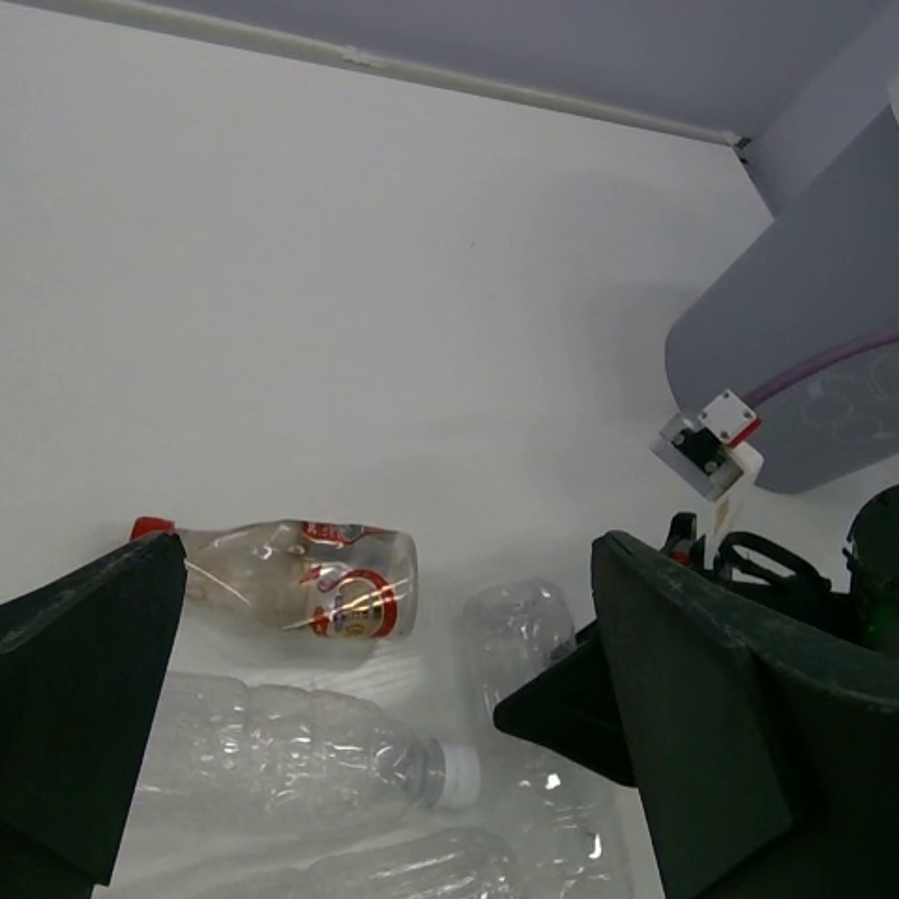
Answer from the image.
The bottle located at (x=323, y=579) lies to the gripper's left.
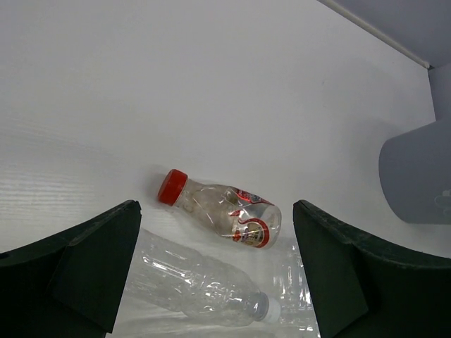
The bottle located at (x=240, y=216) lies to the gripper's right.
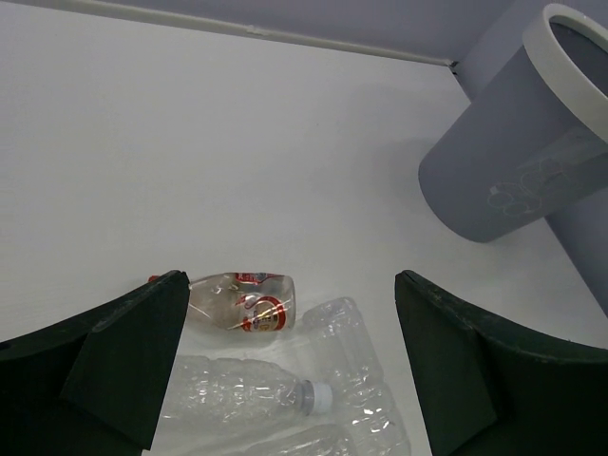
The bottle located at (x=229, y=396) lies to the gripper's left.
